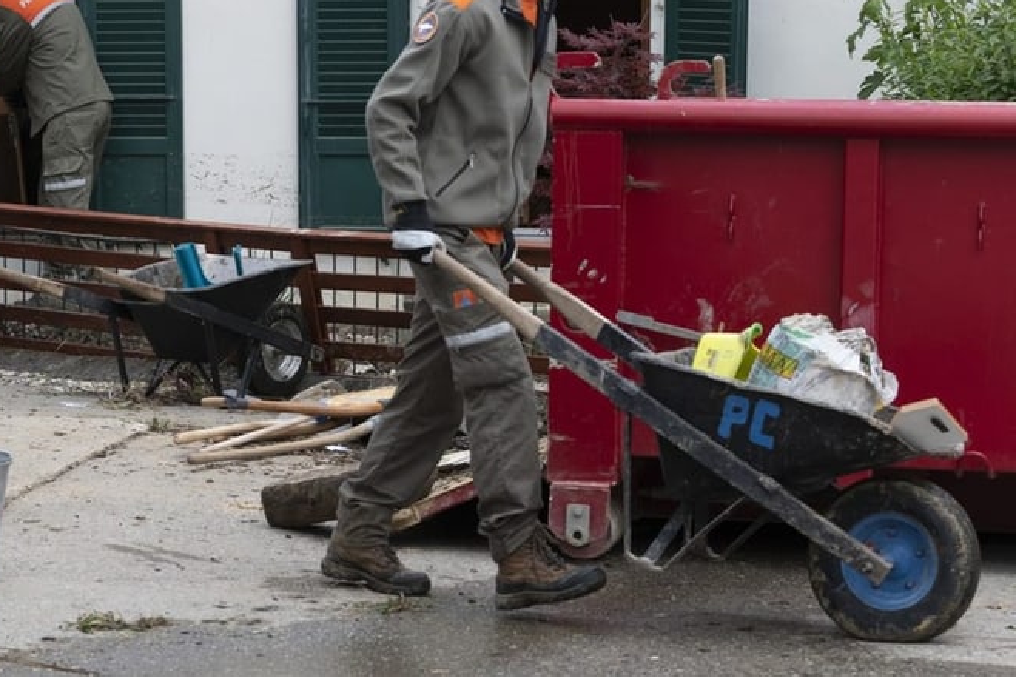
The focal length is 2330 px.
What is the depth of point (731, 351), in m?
5.66
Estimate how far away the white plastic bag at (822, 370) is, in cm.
550.0
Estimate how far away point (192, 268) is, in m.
9.70
